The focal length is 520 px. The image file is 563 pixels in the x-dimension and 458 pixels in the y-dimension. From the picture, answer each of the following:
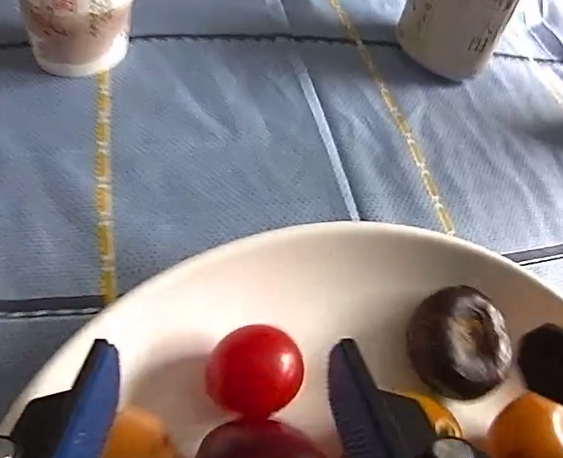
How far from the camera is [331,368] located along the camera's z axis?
0.118 m

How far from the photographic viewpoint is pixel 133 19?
28.1 centimetres

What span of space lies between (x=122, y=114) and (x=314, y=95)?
103 mm

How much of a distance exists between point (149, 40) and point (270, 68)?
7.1 centimetres

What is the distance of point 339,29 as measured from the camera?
0.318 meters

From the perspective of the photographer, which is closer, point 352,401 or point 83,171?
point 352,401

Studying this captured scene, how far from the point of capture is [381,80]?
296mm

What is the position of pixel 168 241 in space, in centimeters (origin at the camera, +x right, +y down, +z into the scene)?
(-4.5, 0.5, 20.5)

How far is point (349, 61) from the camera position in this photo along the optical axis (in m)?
0.300

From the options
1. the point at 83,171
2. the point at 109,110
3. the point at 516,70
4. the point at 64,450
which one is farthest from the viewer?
the point at 516,70

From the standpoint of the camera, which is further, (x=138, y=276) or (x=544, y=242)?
(x=544, y=242)

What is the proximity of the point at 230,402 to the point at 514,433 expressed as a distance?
0.094 metres

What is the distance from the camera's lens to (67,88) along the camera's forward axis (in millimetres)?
242

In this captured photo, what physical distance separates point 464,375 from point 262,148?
0.138m

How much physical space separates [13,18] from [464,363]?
0.298 m

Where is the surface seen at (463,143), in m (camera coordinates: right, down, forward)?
(0.104, -0.048, 0.280)

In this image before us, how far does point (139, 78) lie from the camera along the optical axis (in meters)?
0.256

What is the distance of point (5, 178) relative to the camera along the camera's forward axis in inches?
8.00

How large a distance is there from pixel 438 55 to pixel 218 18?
13.7 cm

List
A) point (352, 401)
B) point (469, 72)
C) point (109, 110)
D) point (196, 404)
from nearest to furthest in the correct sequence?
point (352, 401), point (196, 404), point (109, 110), point (469, 72)

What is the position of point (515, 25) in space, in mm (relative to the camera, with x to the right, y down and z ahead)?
(204, -170, 386)

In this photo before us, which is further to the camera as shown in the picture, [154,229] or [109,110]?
[109,110]

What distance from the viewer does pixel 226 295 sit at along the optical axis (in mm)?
163
